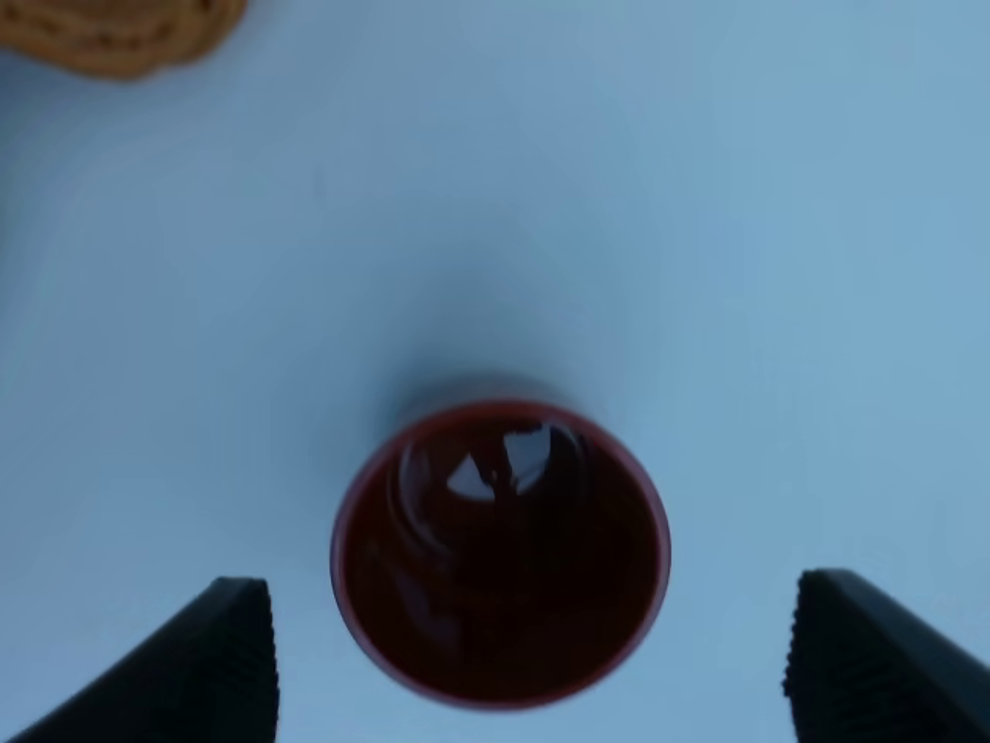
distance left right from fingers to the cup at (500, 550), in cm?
left by 0.3 centimetres
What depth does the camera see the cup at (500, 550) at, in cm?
about 29.8 centimetres
